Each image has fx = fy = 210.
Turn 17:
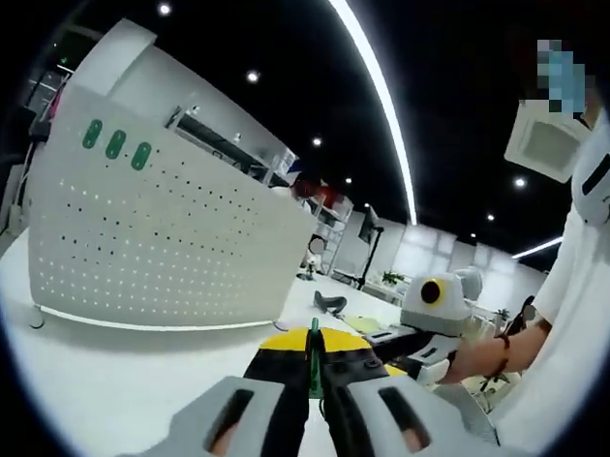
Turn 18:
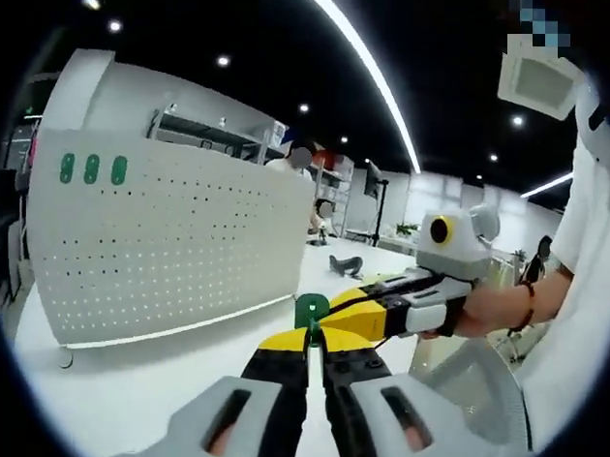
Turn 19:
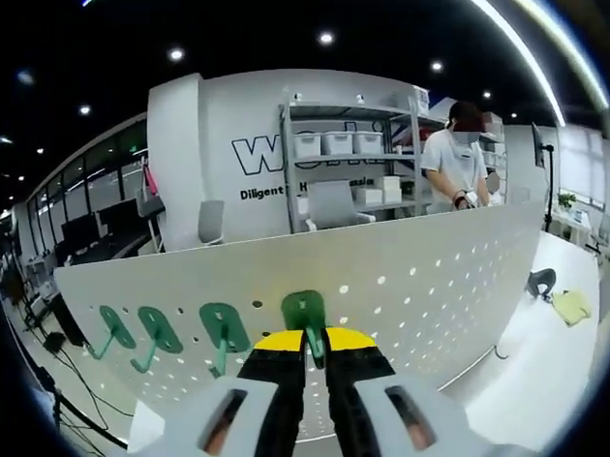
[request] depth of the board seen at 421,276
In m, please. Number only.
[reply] 0.13
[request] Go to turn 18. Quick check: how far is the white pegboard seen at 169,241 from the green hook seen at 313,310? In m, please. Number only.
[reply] 0.31
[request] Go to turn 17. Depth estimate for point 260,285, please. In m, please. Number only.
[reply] 0.53
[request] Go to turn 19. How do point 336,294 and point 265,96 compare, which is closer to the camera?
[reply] point 336,294
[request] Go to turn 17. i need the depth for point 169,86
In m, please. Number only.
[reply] 1.71
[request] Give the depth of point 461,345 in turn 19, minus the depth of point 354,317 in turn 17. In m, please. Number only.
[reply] -0.78
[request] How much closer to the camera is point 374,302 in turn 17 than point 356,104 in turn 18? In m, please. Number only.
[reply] 1.46
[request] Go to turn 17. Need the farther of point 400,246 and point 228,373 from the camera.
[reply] point 400,246
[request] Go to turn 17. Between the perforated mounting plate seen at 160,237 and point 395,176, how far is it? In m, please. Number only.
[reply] 4.40
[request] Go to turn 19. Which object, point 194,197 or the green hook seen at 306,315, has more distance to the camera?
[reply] point 194,197
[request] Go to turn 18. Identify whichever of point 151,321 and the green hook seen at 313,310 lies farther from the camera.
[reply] point 151,321
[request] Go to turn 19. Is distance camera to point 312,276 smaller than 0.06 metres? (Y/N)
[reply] N
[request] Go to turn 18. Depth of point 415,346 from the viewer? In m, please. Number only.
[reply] 0.41
